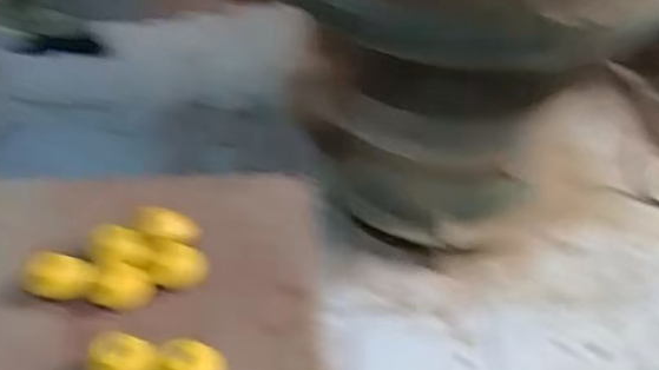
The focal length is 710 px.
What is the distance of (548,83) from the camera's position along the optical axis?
1.012 meters

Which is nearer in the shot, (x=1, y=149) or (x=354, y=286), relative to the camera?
(x=354, y=286)

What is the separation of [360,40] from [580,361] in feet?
2.170

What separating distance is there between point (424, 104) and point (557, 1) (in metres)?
0.301

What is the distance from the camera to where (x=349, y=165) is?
1.508 metres

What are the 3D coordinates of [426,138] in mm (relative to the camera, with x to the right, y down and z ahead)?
(162, -77, 1189)

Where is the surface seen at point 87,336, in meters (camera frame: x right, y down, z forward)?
(-0.215, 0.135, 0.630)

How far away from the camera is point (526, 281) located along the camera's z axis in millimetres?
1306

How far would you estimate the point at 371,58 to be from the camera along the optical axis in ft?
3.519

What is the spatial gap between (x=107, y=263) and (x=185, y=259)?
7.2cm

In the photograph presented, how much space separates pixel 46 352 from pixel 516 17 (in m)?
0.666

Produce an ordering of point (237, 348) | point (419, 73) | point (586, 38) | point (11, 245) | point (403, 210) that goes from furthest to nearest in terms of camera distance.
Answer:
point (403, 210), point (419, 73), point (586, 38), point (11, 245), point (237, 348)

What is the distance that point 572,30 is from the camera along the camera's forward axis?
0.913 metres

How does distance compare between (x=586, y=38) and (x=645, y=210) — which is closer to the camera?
(x=586, y=38)

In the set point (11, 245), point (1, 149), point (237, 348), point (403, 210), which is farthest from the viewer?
point (1, 149)

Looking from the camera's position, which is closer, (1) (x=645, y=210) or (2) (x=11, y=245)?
(2) (x=11, y=245)

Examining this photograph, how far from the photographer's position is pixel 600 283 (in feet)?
4.340

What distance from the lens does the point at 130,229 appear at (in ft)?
2.283

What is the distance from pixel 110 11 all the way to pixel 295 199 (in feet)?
5.836

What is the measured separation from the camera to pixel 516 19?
90.6cm

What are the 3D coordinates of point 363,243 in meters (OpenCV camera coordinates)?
(0.068, 0.116, 1.392)

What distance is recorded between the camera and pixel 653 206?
1458mm

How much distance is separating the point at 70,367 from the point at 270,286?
190 mm
